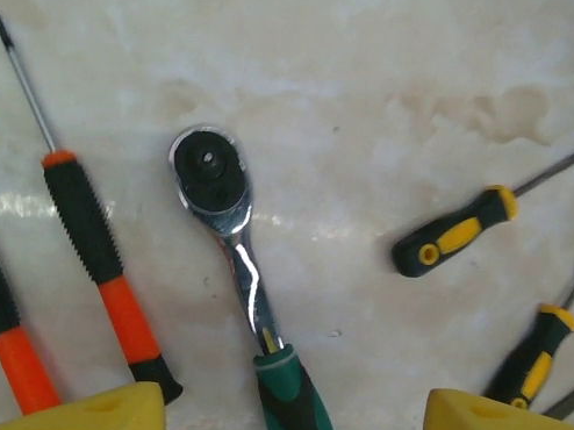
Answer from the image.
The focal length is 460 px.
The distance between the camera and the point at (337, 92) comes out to 18.6 centimeters.
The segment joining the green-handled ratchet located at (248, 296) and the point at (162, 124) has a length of 7.1 centimeters.
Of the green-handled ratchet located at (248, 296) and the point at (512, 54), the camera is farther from the point at (512, 54).
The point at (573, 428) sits 7.0 centimeters from the camera.
